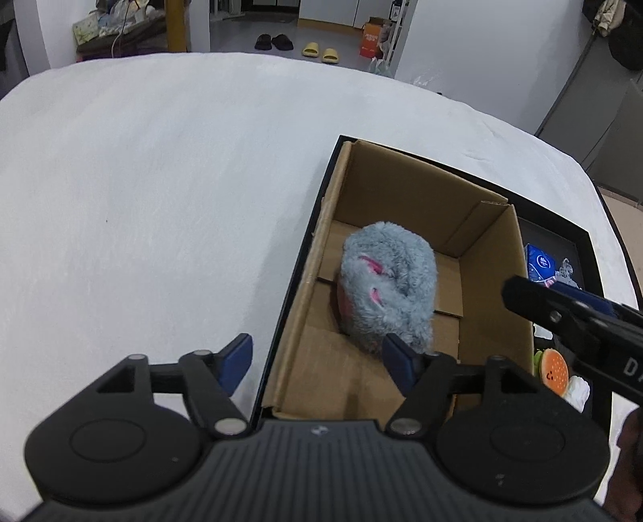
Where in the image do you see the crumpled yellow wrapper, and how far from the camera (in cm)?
not in the image
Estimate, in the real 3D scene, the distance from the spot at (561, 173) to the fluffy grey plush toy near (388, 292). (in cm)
about 57.9 cm
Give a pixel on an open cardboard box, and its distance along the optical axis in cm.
(402, 192), 23.2 cm
